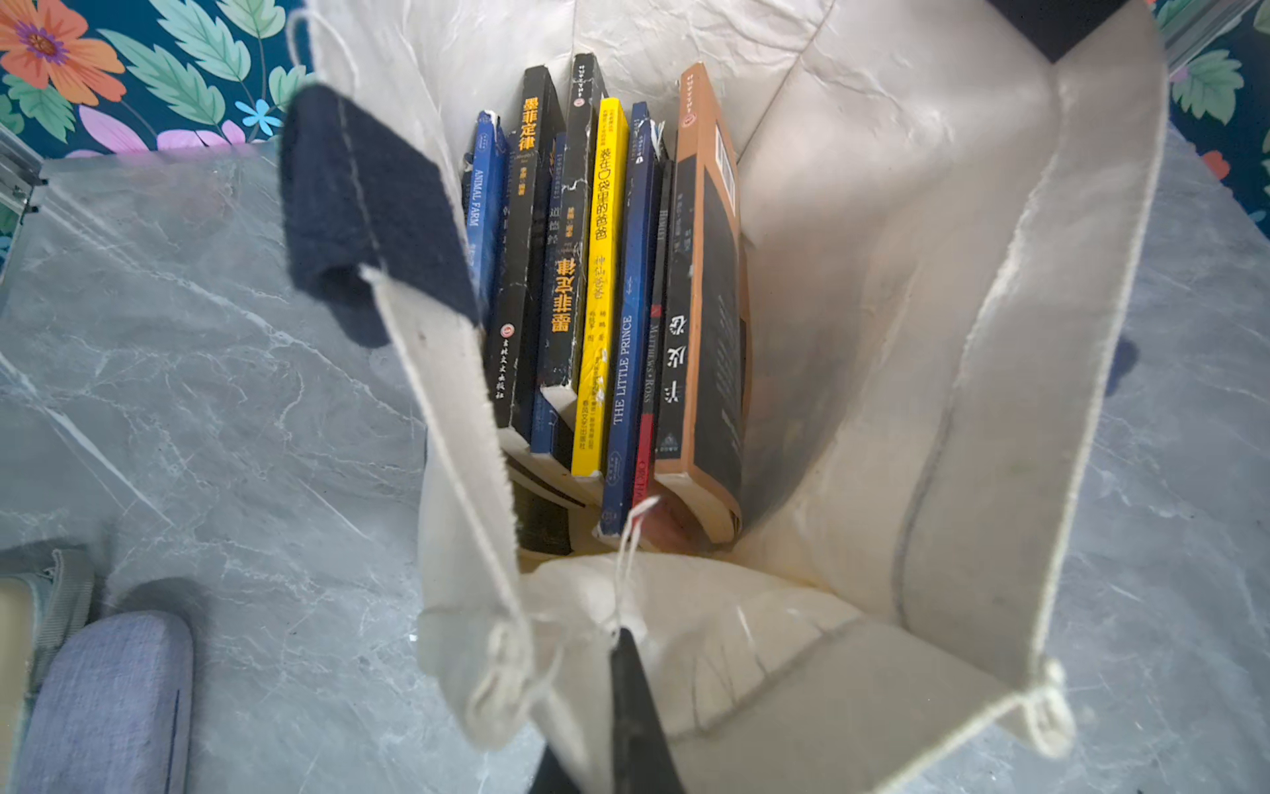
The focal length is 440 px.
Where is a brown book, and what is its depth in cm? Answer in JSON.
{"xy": [708, 296], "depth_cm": 19.8}
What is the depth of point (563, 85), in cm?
23.8
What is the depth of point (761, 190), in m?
0.278
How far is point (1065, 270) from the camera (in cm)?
12.2
